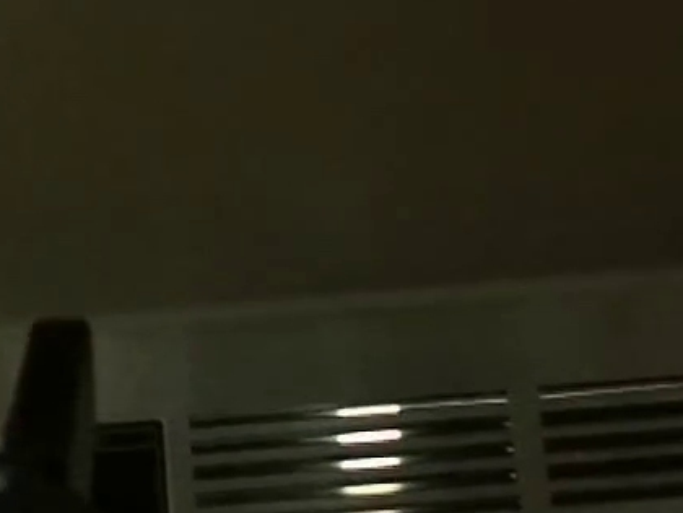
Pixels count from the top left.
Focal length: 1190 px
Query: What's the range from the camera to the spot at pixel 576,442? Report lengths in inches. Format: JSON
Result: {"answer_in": 12.2}
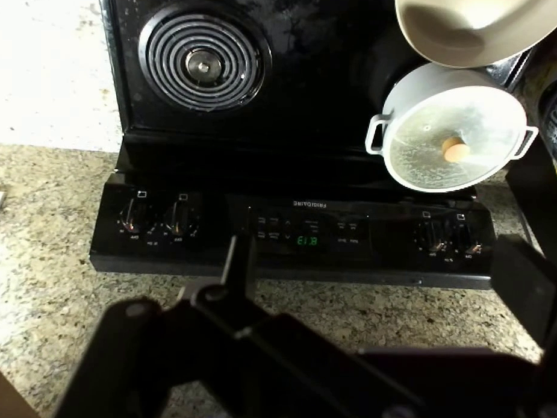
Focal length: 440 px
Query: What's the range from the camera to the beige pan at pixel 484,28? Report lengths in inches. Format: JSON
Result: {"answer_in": 29.7}
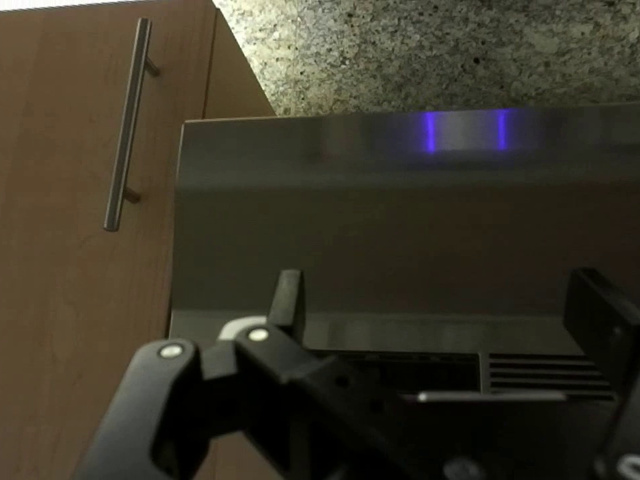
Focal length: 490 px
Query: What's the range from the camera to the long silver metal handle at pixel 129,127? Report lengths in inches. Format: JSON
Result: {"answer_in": 17.1}
